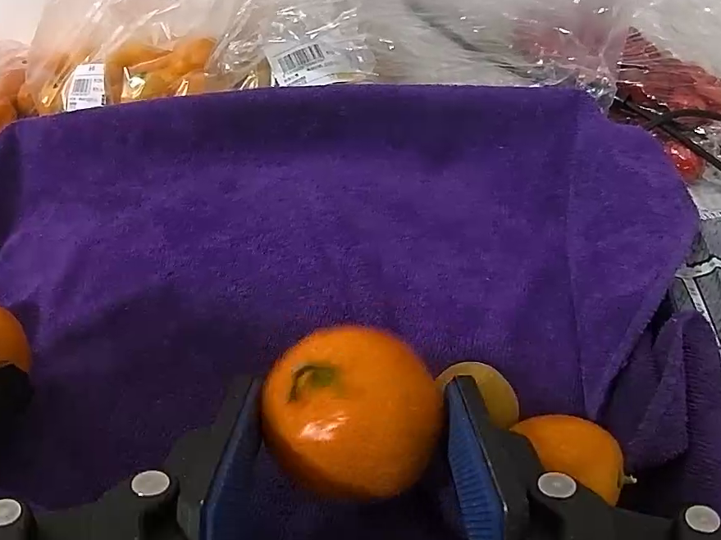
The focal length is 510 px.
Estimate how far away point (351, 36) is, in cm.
23.5
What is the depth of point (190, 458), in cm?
8.5
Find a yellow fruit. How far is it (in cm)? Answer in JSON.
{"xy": [500, 385], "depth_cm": 13.0}
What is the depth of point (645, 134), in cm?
18.7
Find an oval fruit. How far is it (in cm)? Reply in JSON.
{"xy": [350, 400], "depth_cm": 10.3}
